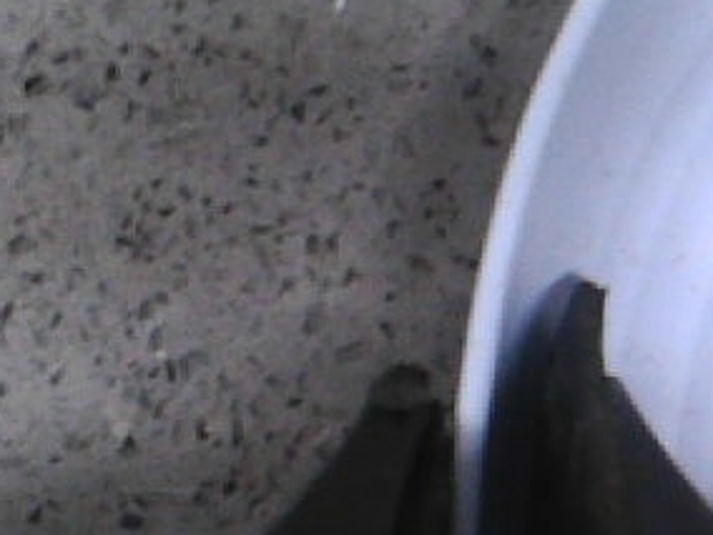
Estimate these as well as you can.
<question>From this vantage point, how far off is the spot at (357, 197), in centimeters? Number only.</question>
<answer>15.0</answer>
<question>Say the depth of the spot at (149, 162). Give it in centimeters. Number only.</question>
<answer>15.1</answer>
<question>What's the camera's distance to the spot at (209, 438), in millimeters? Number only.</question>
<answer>148</answer>
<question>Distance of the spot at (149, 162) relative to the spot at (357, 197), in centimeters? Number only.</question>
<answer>2.5</answer>
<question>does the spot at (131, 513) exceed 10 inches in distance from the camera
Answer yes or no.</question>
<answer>no</answer>
